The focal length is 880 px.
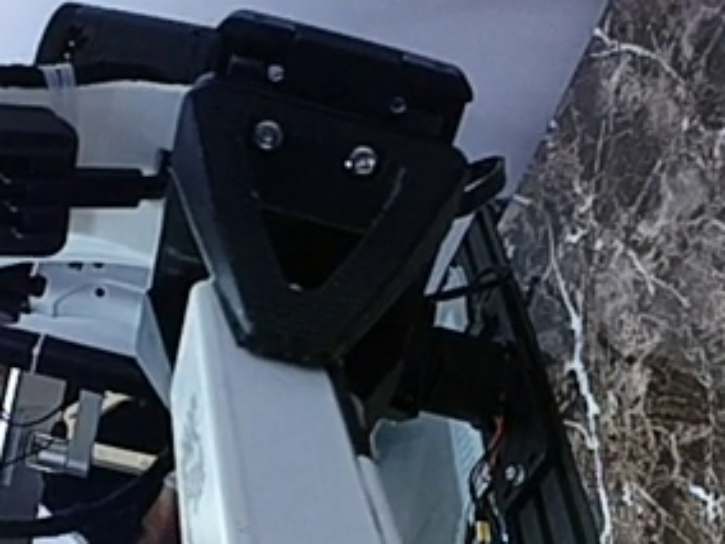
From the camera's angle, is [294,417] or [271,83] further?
[271,83]

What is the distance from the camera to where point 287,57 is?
20.8 centimetres

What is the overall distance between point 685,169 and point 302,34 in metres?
0.34

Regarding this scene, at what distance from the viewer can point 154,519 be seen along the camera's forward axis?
1.45 meters

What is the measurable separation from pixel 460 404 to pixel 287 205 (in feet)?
1.45

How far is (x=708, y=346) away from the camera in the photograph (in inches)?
16.72

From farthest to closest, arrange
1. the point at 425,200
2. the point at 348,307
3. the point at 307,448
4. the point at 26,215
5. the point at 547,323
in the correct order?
the point at 547,323 > the point at 26,215 > the point at 425,200 > the point at 348,307 > the point at 307,448

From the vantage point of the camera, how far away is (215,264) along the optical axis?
158mm

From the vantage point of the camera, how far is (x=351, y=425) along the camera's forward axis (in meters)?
0.13

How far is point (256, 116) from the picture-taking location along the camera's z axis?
0.19 m

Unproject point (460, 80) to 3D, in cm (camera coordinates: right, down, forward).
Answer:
(2.4, -4.7, 21.3)

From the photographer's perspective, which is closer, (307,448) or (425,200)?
(307,448)

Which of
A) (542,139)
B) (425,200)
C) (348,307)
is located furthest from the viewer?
(542,139)

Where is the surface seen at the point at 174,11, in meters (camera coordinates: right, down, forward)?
(-0.145, -0.207, 0.662)

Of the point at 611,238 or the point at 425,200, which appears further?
the point at 611,238

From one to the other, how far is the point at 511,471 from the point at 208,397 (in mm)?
462

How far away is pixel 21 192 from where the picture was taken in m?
0.20

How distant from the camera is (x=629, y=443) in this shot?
1.534 ft

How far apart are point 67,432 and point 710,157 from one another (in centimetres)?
83.6

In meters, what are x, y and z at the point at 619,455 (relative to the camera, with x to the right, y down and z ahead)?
(0.146, 0.101, 0.474)

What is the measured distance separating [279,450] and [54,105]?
13.4cm

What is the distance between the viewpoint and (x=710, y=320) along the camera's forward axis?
1.404ft

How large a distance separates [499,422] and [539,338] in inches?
2.62
